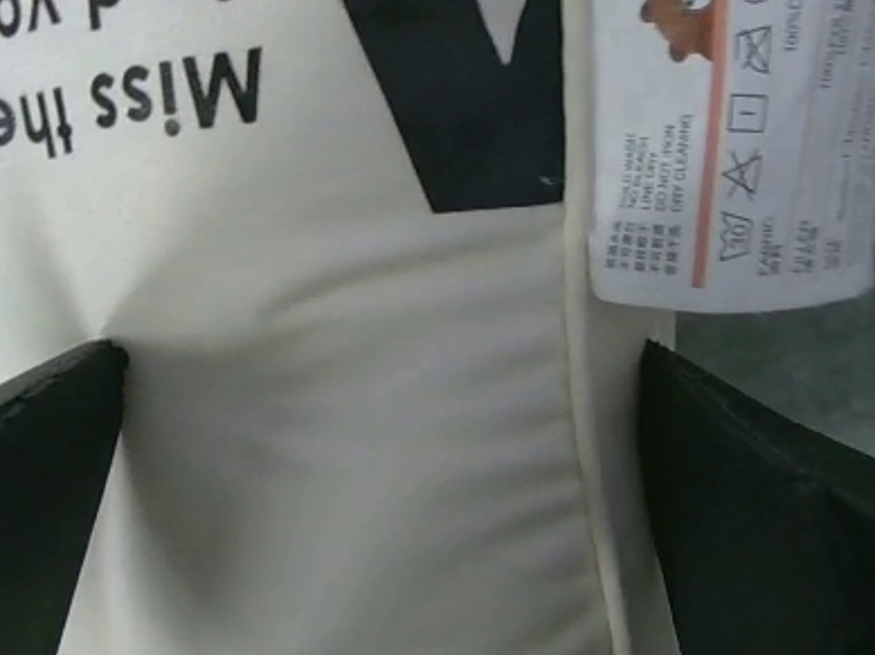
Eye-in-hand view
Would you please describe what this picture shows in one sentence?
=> A close-up shows two dark gripper fingers on either side of a pale fabric item with upside-down black printing and a white care label attached along its seam.
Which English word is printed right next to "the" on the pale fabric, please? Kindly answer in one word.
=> Miss
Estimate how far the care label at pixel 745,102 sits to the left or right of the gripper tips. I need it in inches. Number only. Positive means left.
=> -2
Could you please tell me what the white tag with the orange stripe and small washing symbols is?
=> A care label
